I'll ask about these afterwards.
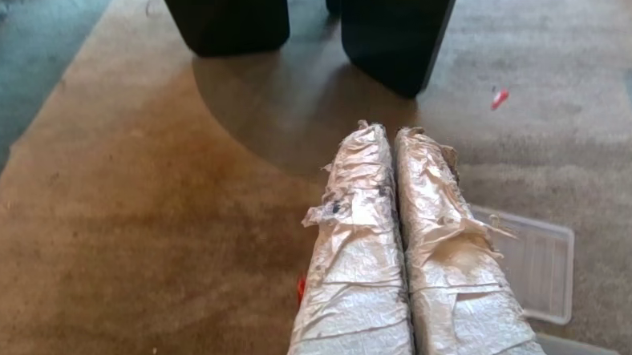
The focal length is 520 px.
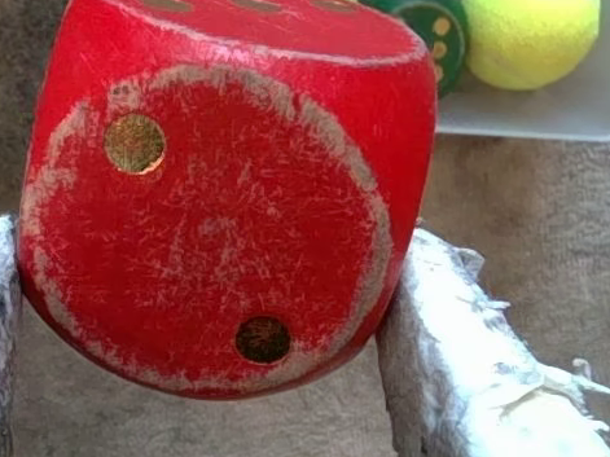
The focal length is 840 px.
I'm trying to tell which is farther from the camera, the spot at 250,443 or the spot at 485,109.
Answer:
the spot at 250,443
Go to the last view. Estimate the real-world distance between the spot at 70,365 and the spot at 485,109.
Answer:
about 27.3 centimetres
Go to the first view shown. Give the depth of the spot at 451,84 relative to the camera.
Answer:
about 114.9 centimetres
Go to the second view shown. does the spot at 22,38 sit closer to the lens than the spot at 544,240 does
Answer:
yes
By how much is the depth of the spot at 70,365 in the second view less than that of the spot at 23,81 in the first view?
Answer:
72.6 centimetres
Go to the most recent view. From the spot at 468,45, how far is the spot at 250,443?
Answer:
about 26.7 centimetres
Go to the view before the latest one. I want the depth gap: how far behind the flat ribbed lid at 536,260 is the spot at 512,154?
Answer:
about 16.1 centimetres
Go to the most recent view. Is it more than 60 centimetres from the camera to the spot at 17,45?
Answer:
no
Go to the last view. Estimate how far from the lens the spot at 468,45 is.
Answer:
about 44.0 centimetres
